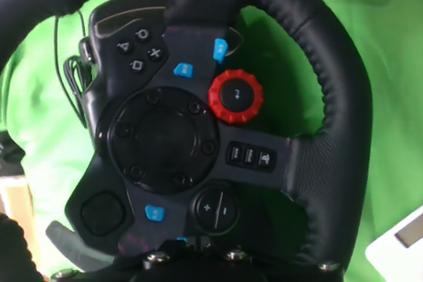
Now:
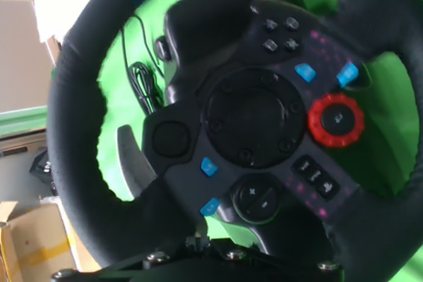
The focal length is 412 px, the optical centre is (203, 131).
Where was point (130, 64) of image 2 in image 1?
[67, 55]
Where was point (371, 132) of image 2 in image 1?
hidden
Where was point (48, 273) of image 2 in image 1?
out of view
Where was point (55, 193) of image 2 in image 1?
out of view
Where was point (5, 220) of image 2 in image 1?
out of view
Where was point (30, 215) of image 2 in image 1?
out of view
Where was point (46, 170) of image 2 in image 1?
out of view
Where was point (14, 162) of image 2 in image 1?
out of view
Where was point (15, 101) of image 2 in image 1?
out of view
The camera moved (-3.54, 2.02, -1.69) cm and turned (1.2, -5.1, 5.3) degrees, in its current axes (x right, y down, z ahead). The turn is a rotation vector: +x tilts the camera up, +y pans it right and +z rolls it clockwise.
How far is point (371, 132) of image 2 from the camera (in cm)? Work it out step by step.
In image 1: hidden, so can't triangulate
Depth by eye ≈ 39.1 cm
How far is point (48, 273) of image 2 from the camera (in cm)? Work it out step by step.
In image 1: out of view, so can't triangulate
Depth by eye ≈ 178.8 cm
